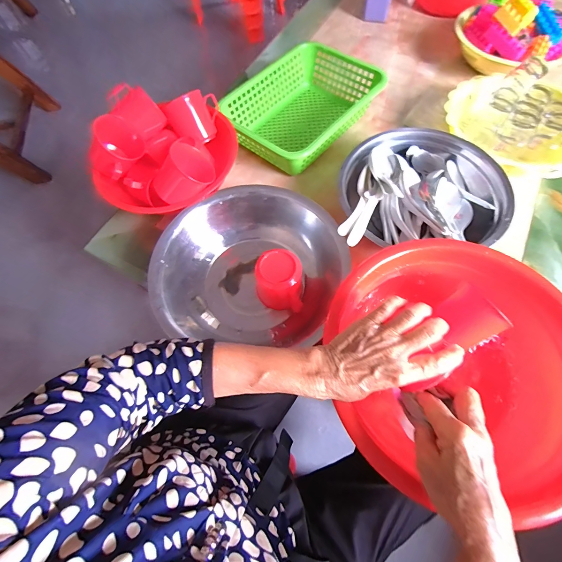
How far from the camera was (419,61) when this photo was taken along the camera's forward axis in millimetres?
720

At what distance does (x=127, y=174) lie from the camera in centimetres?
50.9

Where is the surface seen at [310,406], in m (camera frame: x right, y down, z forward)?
(0.085, 0.359, 0.831)

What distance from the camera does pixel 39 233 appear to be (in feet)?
4.283

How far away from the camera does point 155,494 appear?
0.254 meters

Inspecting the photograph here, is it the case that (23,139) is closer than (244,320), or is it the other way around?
(244,320)

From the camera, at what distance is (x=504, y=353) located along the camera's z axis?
0.382 m

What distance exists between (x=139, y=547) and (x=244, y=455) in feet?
0.787

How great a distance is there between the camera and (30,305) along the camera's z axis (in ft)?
4.287

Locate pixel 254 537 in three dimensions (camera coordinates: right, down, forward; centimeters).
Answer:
(-2.7, 25.4, 29.0)

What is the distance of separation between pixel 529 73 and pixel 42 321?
5.971 ft

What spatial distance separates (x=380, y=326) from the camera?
292mm

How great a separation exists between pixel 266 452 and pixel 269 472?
0.034 metres

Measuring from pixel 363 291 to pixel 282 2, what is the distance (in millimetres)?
2133

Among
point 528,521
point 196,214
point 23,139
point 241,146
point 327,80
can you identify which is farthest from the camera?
point 23,139

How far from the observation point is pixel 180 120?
516 mm

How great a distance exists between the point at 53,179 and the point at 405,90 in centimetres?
144.2

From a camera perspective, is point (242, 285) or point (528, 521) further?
point (242, 285)

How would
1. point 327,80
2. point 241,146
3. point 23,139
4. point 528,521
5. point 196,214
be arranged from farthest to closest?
point 23,139
point 327,80
point 241,146
point 196,214
point 528,521

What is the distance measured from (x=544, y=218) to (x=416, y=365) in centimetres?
43.8

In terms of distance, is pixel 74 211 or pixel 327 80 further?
pixel 74 211

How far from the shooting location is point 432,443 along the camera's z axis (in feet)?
0.874

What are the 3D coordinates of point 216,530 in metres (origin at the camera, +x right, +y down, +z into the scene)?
(-0.058, 0.224, 0.261)
